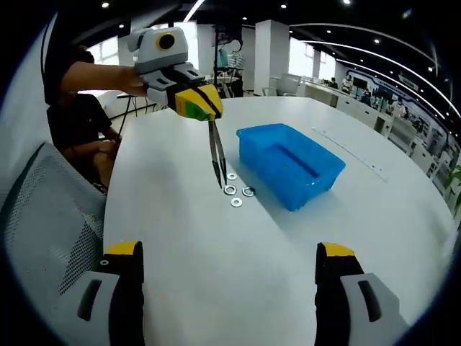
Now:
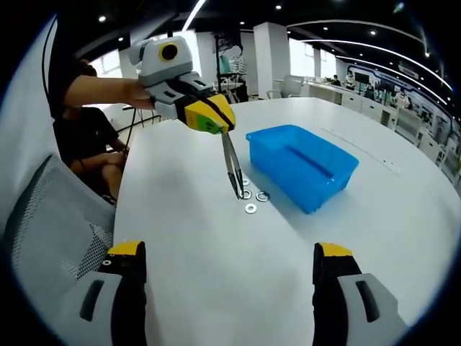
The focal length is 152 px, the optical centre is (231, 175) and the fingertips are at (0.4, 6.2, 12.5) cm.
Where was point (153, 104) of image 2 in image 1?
[146, 90]
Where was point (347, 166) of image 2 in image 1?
[334, 168]
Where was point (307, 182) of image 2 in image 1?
[293, 181]
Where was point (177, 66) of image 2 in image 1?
[172, 56]
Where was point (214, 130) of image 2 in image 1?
[201, 117]
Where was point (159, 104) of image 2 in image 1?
[151, 90]
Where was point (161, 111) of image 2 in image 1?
[153, 97]
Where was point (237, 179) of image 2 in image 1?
[220, 168]
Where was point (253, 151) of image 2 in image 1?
[243, 147]
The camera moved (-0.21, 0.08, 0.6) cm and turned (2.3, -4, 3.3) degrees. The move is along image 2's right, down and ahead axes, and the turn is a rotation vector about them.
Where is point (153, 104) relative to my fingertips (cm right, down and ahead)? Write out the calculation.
In image 1: (146, 90)
Lens distortion: too large to triangulate
Depth by eye ≈ 16.2 cm
Right of the camera ≈ -10.0 cm
Down from the camera ≈ -9.3 cm
From the fingertips = (right, down, depth) − fingertips = (-10.0, -9.3, 16.2) − (0.4, 6.2, 12.5) = (-10.4, -15.5, 3.7) cm
Between the fingers? no
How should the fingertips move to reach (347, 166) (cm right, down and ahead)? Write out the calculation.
In image 1: (334, 168)
Lens distortion: too large to triangulate
Depth by eye ≈ 19.4 cm
Right of the camera ≈ 18.9 cm
Down from the camera ≈ -1.6 cm
From the fingertips = (right, down, depth) − fingertips = (18.9, -1.6, 19.4) − (0.4, 6.2, 12.5) = (18.5, -7.8, 6.9) cm
Between the fingers? no
